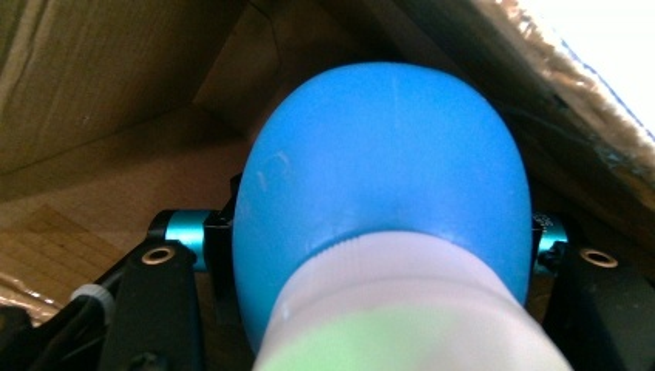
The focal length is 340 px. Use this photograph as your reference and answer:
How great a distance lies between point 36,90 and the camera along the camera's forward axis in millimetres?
75

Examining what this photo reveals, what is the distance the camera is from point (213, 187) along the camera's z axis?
0.148m

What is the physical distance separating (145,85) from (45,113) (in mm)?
51

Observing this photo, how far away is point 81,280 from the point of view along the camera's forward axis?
0.071 meters

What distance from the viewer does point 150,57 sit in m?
0.120

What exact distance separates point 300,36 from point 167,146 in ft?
0.333

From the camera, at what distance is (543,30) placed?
44 millimetres

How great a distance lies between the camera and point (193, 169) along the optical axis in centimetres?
14.8

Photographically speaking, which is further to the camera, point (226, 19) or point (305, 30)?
point (305, 30)

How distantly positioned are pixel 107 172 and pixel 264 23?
0.422 ft

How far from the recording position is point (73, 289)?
0.067 meters

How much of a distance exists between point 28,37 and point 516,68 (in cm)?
9.0

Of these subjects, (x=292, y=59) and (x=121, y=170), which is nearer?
(x=121, y=170)

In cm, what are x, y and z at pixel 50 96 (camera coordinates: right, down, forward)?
(-6.7, -2.1, 8.0)

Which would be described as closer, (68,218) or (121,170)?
(68,218)

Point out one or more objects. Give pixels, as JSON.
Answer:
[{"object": "blue bottle", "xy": [386, 201]}]

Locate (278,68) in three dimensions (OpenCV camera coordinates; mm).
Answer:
(-30, -71, 203)

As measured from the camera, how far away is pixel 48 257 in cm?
7.6
